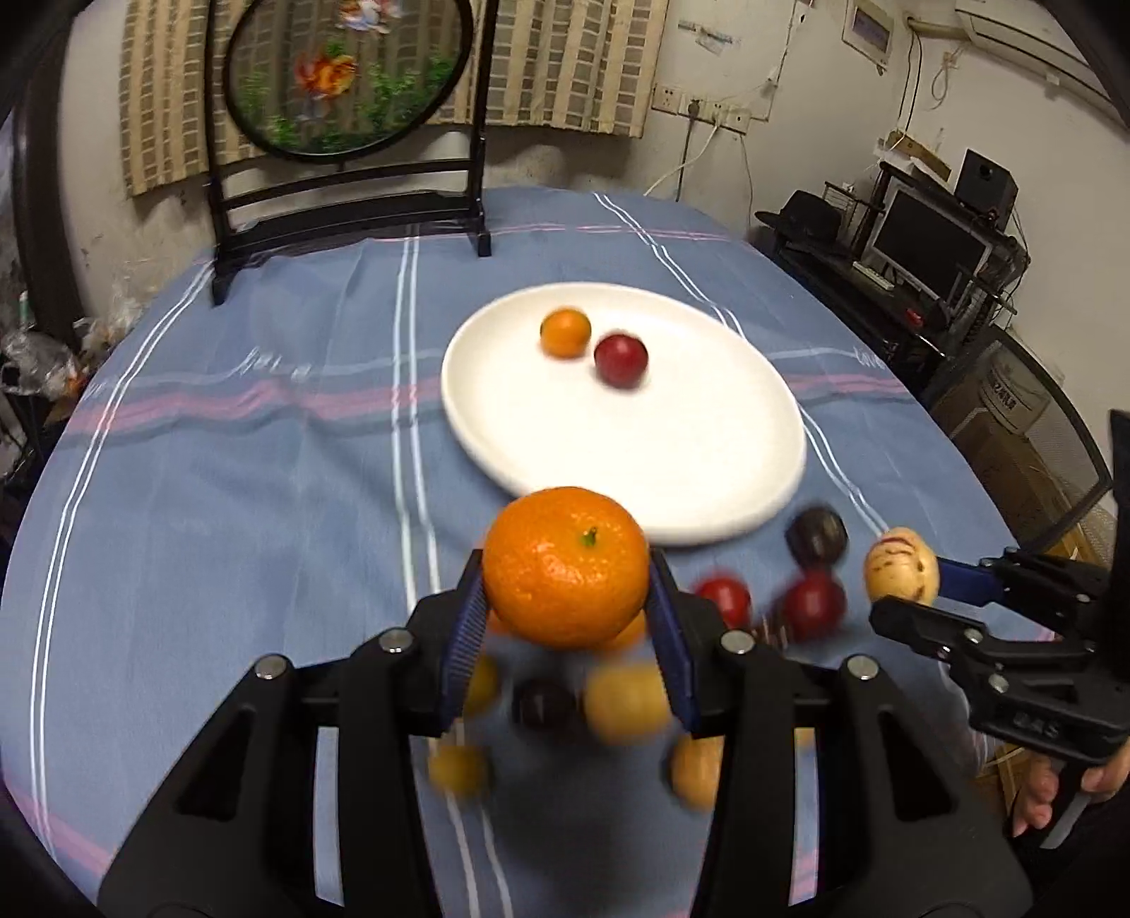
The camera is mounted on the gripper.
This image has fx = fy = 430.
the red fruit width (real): 0.039m.
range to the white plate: 0.272m.
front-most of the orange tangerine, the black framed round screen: The orange tangerine.
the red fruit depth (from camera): 0.298m.
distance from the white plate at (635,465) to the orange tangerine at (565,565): 0.182m.
